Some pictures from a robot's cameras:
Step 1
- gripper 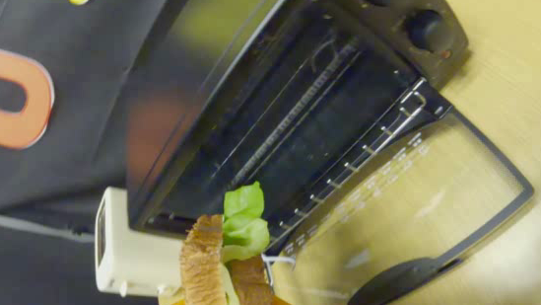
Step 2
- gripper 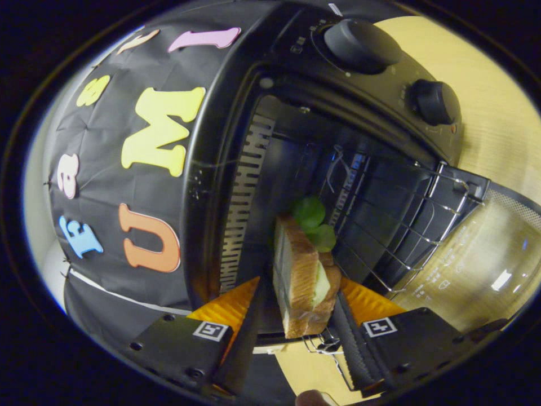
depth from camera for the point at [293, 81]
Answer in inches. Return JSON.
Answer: {"estimate_in": 2.2}
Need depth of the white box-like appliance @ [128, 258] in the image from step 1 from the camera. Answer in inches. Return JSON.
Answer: {"estimate_in": 17.4}
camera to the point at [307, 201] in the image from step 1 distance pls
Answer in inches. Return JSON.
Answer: {"estimate_in": 12.2}
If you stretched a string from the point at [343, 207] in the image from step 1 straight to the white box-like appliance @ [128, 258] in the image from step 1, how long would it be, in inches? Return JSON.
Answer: {"estimate_in": 13.5}
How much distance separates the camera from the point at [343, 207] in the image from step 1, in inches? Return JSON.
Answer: {"estimate_in": 13.4}
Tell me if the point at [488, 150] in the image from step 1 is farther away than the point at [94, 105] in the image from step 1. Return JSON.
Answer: {"estimate": false}
